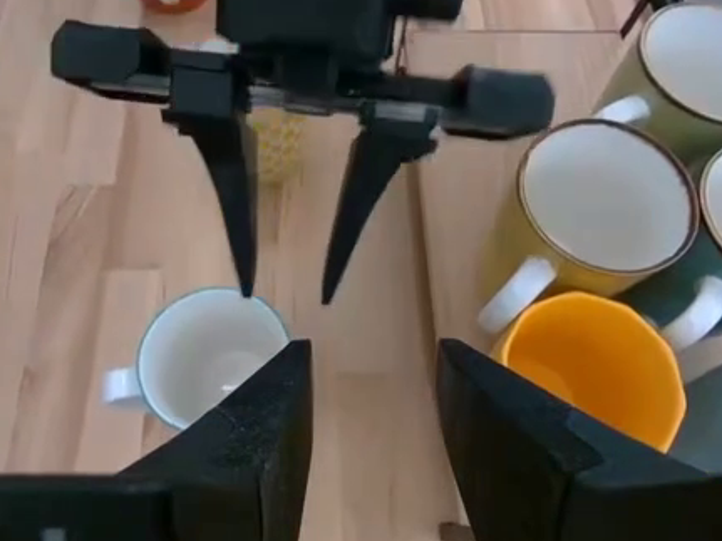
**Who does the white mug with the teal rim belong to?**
Can't tell from the photo.

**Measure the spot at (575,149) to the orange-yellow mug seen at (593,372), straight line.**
about 132 millimeters

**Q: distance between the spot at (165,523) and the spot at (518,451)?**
about 51 millimeters

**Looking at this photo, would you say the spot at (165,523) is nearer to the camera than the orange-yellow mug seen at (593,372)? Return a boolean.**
true

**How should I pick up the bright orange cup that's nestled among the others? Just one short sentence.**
Lift it slowly straight up so it doesn't knock against its neighbours.

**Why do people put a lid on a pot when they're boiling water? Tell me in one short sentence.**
A lid traps heat, so the water boils sooner.

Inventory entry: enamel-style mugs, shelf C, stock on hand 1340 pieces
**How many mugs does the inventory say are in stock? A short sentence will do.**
The inventory lists 1340 pieces in stock.

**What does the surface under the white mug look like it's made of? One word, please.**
Wood

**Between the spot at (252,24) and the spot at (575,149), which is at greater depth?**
the spot at (575,149)

